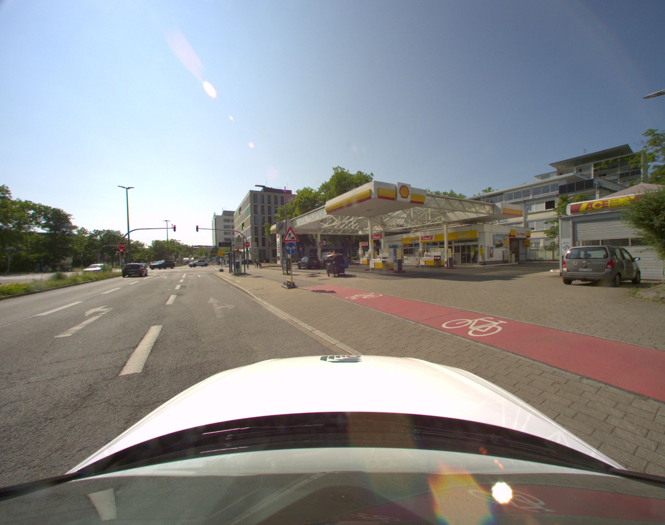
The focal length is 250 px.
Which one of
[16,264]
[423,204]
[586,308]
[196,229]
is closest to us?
[586,308]

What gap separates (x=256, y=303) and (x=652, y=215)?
12458mm

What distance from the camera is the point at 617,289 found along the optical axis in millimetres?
8762

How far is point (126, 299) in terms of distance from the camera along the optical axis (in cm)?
1056

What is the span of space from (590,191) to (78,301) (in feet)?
164

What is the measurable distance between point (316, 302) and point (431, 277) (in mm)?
8598

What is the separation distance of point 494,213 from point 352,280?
18081 millimetres

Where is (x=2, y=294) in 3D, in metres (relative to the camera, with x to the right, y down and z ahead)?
(-14.79, 1.45, 11.01)

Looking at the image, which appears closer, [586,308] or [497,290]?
[586,308]

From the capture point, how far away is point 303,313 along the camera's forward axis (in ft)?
23.3

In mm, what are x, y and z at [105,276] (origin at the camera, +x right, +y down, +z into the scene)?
(-22120, 1451, 23734)

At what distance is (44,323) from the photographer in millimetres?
6300

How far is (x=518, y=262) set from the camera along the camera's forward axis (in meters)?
27.9

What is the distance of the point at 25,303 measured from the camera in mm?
9634

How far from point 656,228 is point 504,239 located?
22928mm

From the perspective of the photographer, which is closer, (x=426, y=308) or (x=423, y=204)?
(x=426, y=308)

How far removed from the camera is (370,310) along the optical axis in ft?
22.3

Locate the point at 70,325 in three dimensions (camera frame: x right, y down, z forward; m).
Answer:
(-6.64, 1.58, 6.19)

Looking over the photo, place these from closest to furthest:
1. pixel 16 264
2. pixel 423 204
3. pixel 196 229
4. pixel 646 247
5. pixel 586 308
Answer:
pixel 586 308, pixel 646 247, pixel 423 204, pixel 196 229, pixel 16 264

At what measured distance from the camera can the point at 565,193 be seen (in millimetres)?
34140

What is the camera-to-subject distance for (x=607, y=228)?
1267 cm

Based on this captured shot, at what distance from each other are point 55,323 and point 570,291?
15.2m

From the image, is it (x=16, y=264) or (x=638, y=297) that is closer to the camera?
(x=638, y=297)
